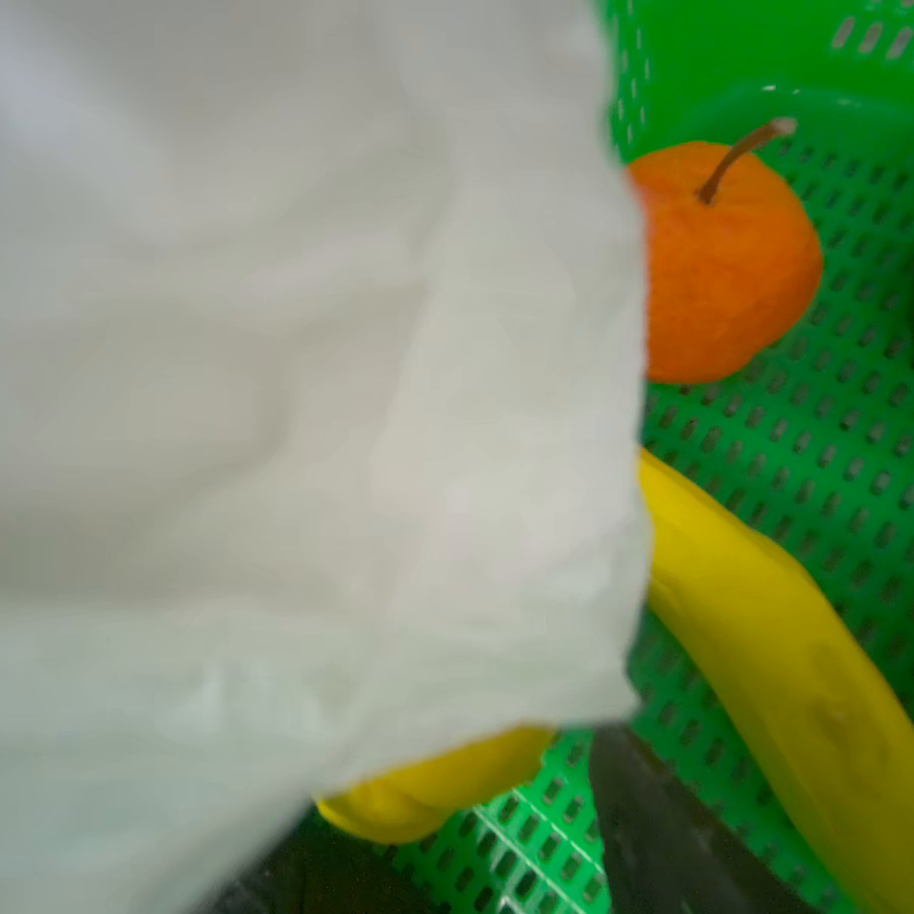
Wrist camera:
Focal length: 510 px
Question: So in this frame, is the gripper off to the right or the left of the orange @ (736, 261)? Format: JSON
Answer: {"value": "left"}

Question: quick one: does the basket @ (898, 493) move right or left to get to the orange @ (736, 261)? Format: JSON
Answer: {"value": "left"}

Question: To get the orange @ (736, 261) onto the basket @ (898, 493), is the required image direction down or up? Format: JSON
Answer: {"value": "down"}

